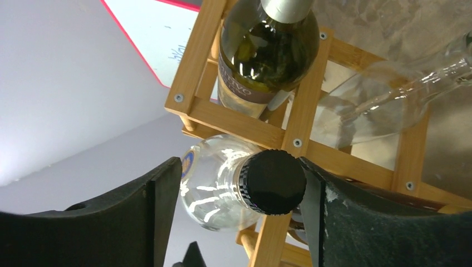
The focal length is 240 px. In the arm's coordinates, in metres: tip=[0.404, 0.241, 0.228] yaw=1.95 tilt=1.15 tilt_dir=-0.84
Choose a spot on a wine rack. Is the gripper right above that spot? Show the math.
Wine rack: pixel (209, 119)
Going straight down, the gripper lands at: (415, 79)
Error right in the image ~ -0.053 m
Error up in the image ~ -0.040 m
Image right, in the arm's axes = (cos(yaw), sin(yaw)) = (cos(1.95), sin(1.95)) = (-0.370, 0.929)
Image up, in the arm's axes = (-sin(yaw), cos(yaw)) = (-0.929, -0.370)
Move = error right * image right + error up * image up = -0.053 * (-0.370, 0.929) + (-0.040) * (-0.929, -0.370) = (0.057, -0.034) m
Goal = tip + move = (0.404, 0.241) + (0.057, -0.034) = (0.461, 0.207) m
Distance to move = sqrt(0.057**2 + (-0.034)**2) = 0.066 m
Lined up (within 0.02 m)? 0.066 >= 0.02, so no
